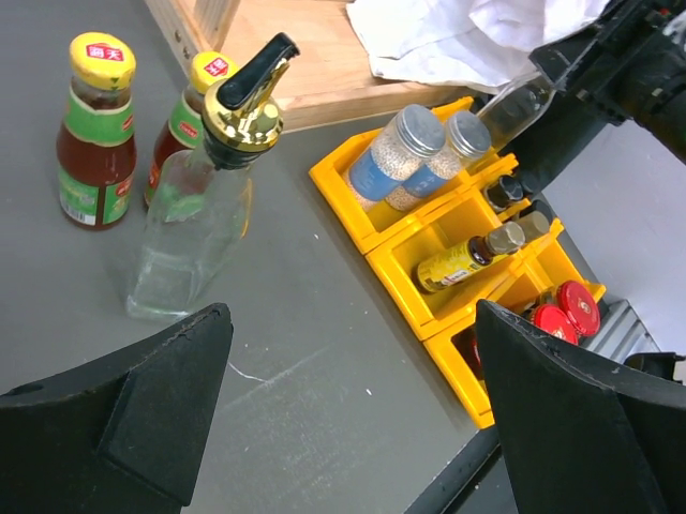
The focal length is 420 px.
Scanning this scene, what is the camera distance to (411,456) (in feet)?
1.48

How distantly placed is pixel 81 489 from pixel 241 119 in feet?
0.47

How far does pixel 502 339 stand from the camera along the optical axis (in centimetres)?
12.1

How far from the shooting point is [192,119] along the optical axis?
0.971 feet

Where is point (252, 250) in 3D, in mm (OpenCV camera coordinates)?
(-103, -8, 450)

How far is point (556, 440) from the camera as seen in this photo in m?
0.09

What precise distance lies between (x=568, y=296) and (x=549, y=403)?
1.412 feet

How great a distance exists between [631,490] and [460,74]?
688 mm

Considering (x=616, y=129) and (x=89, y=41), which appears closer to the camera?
(x=89, y=41)

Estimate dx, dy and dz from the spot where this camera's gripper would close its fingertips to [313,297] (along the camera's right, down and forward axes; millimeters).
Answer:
(-40, 25, 317)

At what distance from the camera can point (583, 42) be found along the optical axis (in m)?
0.41

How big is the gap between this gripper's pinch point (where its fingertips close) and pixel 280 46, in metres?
0.10

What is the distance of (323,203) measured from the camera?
1.716ft

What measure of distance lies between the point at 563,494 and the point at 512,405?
0.03 metres

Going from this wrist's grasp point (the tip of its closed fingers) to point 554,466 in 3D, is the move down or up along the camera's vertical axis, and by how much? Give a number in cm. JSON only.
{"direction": "down", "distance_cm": 2.6}

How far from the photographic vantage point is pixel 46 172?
1.233ft

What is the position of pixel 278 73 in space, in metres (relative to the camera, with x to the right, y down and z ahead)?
(-0.027, -0.072, 0.162)

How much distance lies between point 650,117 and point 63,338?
545mm

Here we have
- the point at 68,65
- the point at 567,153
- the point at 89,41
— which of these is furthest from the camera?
the point at 567,153

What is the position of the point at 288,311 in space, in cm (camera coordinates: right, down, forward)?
(-6.3, 5.7, 44.4)

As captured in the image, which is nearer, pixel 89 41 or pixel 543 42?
pixel 89 41

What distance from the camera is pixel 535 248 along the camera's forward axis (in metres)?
0.58

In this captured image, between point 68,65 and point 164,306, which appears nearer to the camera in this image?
point 164,306

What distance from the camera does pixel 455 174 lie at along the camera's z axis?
19.97 inches

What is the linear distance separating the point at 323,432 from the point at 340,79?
0.49 meters

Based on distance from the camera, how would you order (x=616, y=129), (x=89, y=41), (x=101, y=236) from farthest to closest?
1. (x=616, y=129)
2. (x=101, y=236)
3. (x=89, y=41)

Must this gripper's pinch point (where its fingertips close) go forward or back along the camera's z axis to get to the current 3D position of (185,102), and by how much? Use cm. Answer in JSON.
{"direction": "forward", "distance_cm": 14.2}
